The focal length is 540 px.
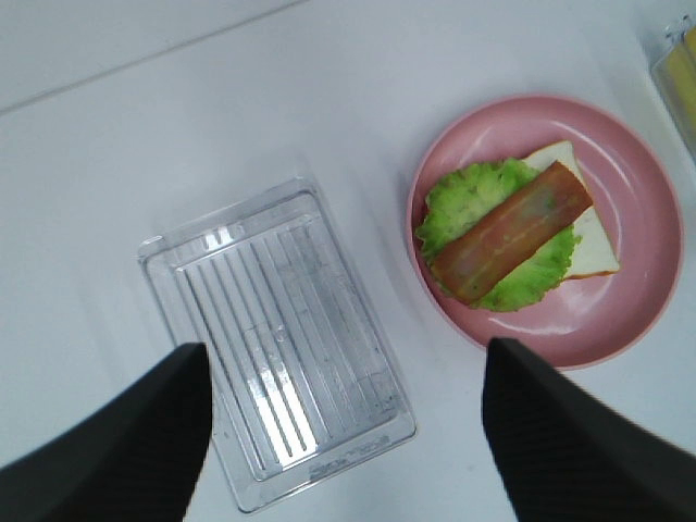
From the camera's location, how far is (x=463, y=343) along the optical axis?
42.3 cm

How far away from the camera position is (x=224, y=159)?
437 mm

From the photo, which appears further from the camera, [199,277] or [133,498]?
[199,277]

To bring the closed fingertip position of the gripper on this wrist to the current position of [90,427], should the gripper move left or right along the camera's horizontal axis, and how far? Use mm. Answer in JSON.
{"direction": "left", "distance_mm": 39}

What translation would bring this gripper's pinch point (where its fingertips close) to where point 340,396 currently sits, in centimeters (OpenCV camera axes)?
(-0.4, 9.0, 29.2)

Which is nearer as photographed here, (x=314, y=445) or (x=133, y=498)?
(x=133, y=498)

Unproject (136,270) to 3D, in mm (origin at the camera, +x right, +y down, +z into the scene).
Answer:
(-164, 26, 422)

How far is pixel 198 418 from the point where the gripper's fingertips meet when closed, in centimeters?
3.2

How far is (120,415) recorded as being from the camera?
0.086m

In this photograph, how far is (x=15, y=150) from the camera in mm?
431

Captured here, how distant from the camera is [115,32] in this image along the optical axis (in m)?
0.446

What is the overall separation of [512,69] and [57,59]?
37.6 cm

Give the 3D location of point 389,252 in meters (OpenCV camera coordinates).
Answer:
(0.035, 0.013, 0.431)

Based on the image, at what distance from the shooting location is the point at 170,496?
95mm

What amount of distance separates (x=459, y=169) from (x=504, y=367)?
0.343m

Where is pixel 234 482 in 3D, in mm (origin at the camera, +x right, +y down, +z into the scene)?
(-83, 182, 402)

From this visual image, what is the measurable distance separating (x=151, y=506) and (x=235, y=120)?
1.265 feet

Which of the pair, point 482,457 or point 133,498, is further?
point 482,457

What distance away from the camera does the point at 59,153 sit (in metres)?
0.432

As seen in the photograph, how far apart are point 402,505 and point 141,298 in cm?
25.3

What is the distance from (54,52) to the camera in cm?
44.2

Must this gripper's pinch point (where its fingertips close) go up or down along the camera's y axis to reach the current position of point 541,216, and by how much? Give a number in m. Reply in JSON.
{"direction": "up", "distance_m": 0.047}

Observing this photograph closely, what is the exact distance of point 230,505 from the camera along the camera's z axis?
0.400 metres

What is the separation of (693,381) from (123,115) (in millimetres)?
500

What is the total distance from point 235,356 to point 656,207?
0.346 m
